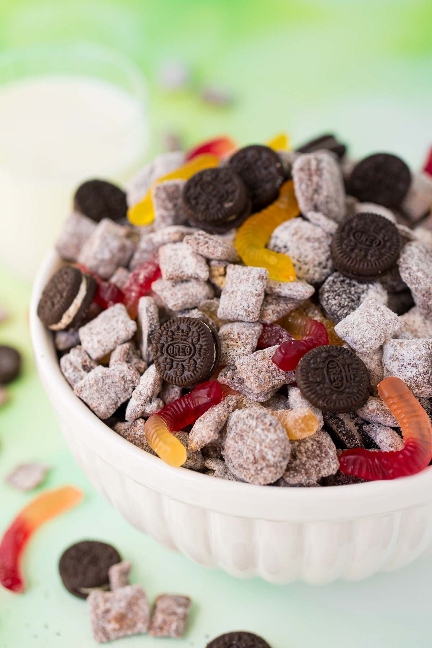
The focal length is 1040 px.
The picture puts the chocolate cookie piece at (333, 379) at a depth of 355 millimeters.
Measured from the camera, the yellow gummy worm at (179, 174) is 434 millimeters away.
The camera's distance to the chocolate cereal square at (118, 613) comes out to 406 millimeters.
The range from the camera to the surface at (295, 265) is 394 millimeters.
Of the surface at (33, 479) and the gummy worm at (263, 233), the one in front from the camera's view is the gummy worm at (263, 233).
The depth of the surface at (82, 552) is 431 millimeters.
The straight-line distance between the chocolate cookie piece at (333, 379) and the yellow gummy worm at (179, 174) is 126 millimeters.
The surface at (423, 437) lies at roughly 346 millimeters from the camera.
